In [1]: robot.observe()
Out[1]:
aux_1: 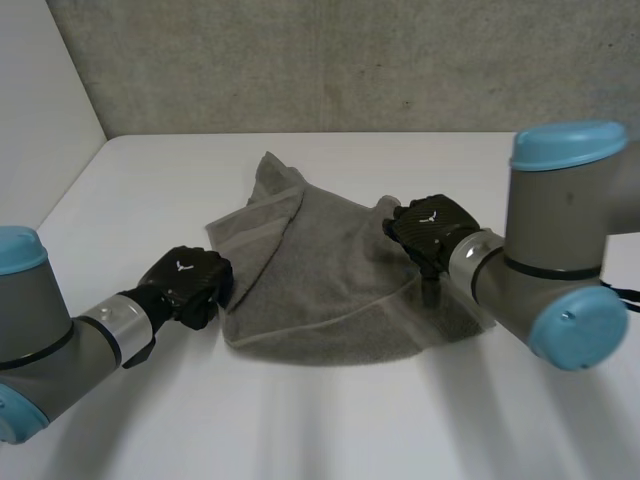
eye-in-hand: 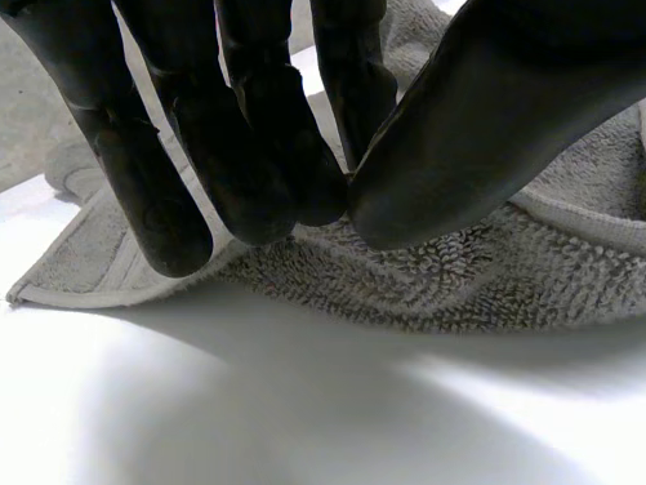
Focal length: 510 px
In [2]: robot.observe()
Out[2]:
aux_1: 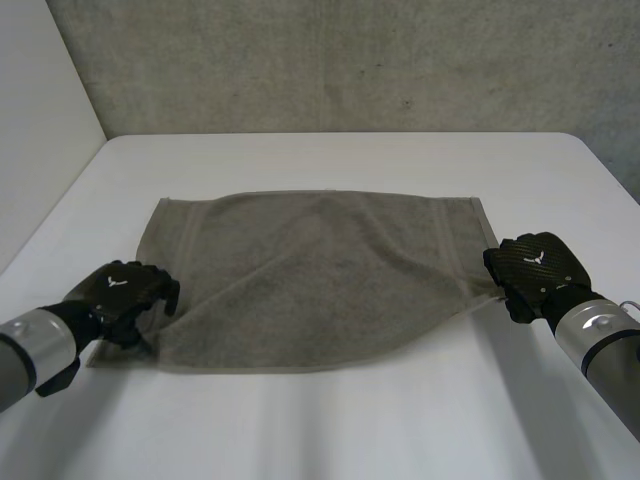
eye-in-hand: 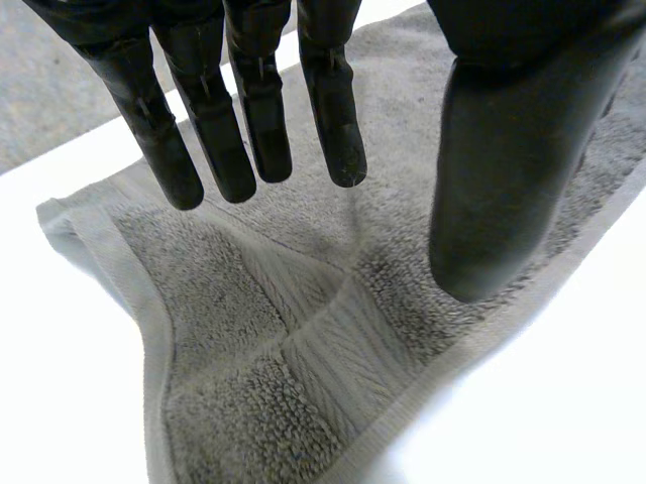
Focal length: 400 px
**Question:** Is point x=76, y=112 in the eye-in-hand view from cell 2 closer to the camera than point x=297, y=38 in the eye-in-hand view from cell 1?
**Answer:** Yes

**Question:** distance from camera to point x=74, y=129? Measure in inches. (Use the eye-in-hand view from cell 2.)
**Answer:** About 23.7 inches

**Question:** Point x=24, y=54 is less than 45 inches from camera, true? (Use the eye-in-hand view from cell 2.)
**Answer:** Yes

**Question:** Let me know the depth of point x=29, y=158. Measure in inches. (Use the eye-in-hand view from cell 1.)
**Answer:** About 23.4 inches

